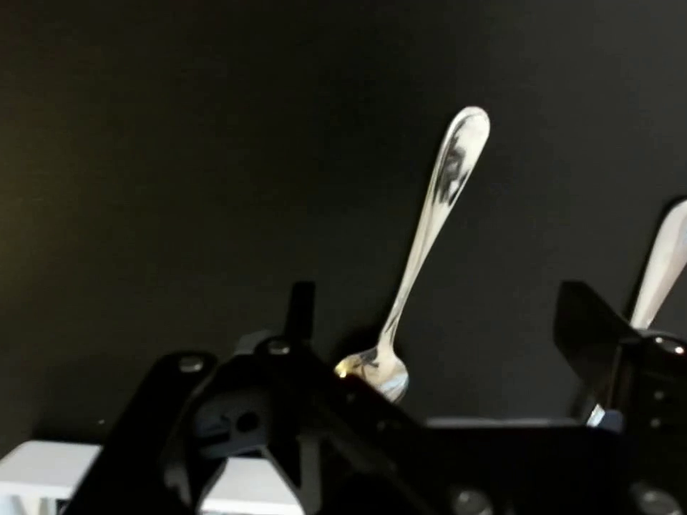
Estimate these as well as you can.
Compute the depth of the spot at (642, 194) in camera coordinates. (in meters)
0.227 m
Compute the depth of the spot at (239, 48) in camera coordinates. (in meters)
0.204 m
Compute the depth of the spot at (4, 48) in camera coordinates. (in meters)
0.203 m
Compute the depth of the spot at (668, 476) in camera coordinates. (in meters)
0.073 m
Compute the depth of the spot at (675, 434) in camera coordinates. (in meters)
0.084 m
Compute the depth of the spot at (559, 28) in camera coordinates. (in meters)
0.201 m
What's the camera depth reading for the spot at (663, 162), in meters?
0.222 m
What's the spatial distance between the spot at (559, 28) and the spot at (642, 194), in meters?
0.081 m
